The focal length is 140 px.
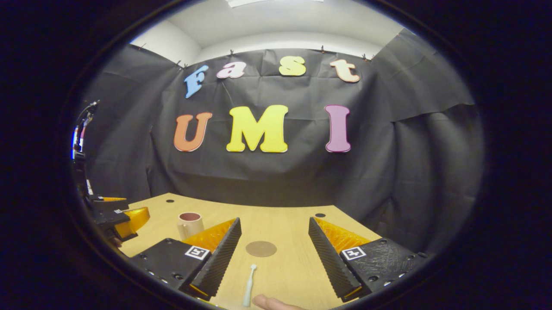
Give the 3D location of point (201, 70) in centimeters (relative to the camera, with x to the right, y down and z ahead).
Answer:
(-70.0, -92.2, 86.6)

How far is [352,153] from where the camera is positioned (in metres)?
0.710

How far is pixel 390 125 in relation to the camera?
665 millimetres

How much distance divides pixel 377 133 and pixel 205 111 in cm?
117.4

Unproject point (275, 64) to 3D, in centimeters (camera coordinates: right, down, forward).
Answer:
(-1.7, -80.4, 81.5)

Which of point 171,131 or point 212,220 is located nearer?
point 212,220

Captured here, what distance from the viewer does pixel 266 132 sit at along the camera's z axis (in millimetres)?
785

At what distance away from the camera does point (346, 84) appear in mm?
729

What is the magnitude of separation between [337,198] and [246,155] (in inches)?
24.28

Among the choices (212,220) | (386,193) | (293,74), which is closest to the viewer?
(212,220)

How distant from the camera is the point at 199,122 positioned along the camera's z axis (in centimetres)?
83.5

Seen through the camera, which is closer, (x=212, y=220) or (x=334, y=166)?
(x=212, y=220)

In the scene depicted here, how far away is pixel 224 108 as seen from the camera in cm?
82.7

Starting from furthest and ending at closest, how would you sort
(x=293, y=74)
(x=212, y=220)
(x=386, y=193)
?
1. (x=293, y=74)
2. (x=386, y=193)
3. (x=212, y=220)

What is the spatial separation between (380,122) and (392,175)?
0.401 metres

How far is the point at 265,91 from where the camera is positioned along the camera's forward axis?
0.814 metres

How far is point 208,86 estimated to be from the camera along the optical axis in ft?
2.797

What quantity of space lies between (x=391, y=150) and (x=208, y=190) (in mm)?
1221

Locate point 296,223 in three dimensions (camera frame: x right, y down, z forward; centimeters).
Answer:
(8.4, 32.8, 55.1)

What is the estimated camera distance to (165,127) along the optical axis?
0.830m

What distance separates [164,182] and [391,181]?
5.454ft

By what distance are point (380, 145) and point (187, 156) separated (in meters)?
1.267

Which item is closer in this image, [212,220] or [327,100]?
[212,220]
